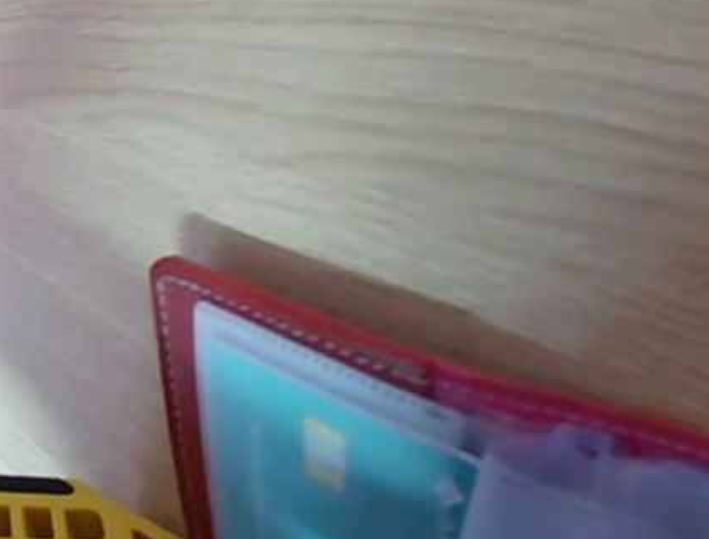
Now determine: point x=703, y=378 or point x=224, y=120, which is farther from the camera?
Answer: Point x=224, y=120 is the farther one.
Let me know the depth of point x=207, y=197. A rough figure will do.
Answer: It's 12 cm away.
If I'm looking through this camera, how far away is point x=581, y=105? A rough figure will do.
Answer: About 8 cm from the camera.
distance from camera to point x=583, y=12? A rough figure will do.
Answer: Maybe 8 cm.
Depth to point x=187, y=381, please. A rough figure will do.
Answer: It's about 13 cm away.
